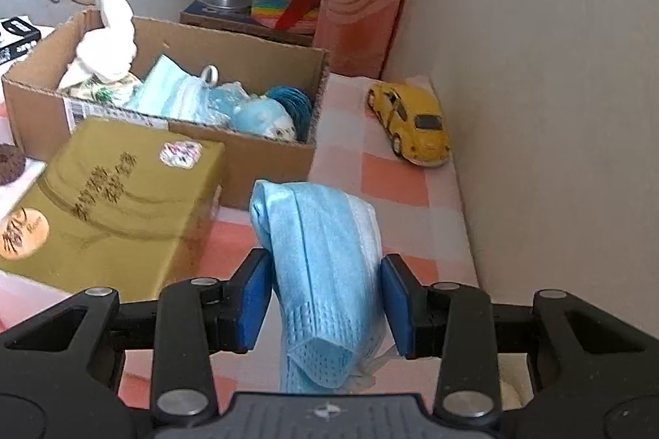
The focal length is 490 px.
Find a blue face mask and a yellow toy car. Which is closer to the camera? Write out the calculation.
Blue face mask: pixel (319, 234), depth ~ 13.1 cm
Yellow toy car: pixel (406, 111), depth ~ 41.0 cm
Comparison: 13.1 < 41.0
Closer: blue face mask
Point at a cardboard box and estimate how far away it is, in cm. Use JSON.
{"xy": [42, 117], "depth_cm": 28.8}
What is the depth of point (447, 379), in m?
0.063
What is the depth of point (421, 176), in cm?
39.6
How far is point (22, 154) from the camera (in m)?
0.301
